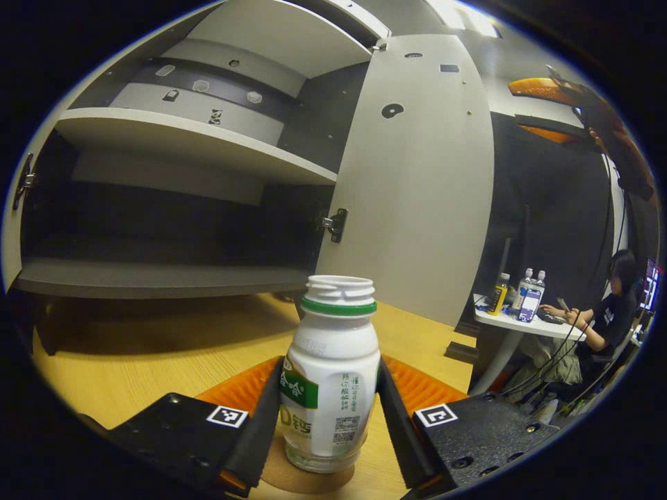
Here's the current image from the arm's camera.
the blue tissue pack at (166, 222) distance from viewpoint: Can't see any blue tissue pack
